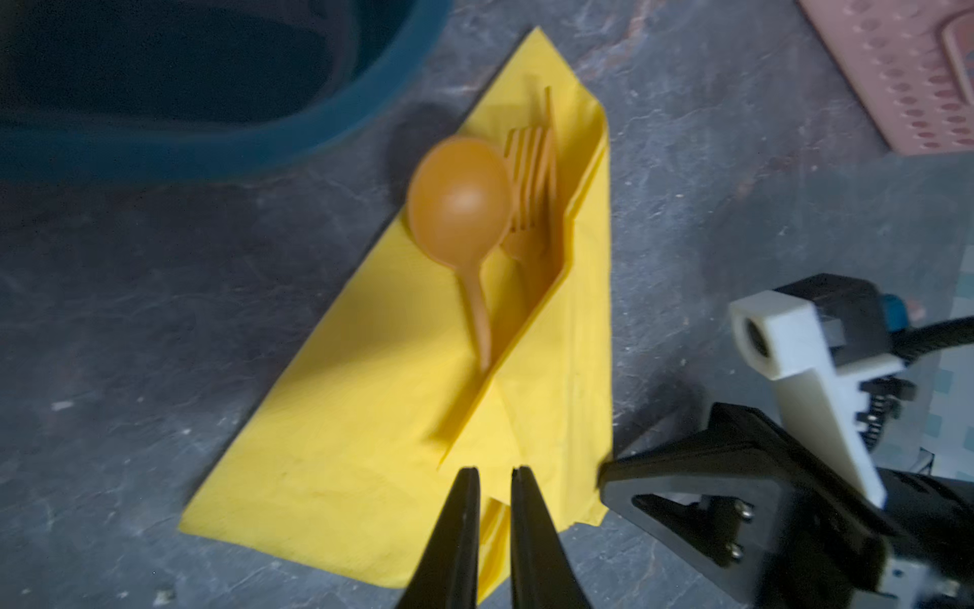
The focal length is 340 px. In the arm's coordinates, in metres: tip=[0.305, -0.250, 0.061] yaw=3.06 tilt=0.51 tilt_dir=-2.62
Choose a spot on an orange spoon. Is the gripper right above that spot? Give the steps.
Orange spoon: pixel (457, 201)
Where the gripper would land: (437, 404)
Gap right in the picture ≈ 0.006 m
Gap up in the picture ≈ 0.075 m
Picture right, in the arm's axes = (cos(yaw), sin(yaw)) = (cos(3.06), sin(3.06)) = (-0.997, 0.082)
Picture up, in the arm's axes = (-sin(yaw), cos(yaw)) = (-0.082, -0.997)
Move = gap right × picture right + gap up × picture up = 0.006 × (-0.997, 0.082) + 0.075 × (-0.082, -0.997) = (-0.012, -0.074) m
New position = tip + move = (0.305, -0.250) + (-0.012, -0.074) = (0.293, -0.324) m
Length of the move = √((-0.012)² + (-0.074)²) = 0.075 m
Lined up (within 0.02 m)? 0.075 ≥ 0.02, so no
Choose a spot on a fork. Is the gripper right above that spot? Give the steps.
Fork: pixel (528, 178)
Where the gripper would land: (437, 404)
Gap right in the picture ≈ 0.037 m
Gap up in the picture ≈ 0.084 m
Picture right, in the arm's axes = (cos(yaw), sin(yaw)) = (cos(3.06), sin(3.06)) = (-0.997, 0.082)
Picture up, in the arm's axes = (-sin(yaw), cos(yaw)) = (-0.082, -0.997)
Move = gap right × picture right + gap up × picture up = 0.037 × (-0.997, 0.082) + 0.084 × (-0.082, -0.997) = (-0.044, -0.081) m
New position = tip + move = (0.305, -0.250) + (-0.044, -0.081) = (0.261, -0.331) m
Length of the move = √((-0.044)² + (-0.081)²) = 0.092 m
Lined up (within 0.02 m)? 0.092 ≥ 0.02, so no
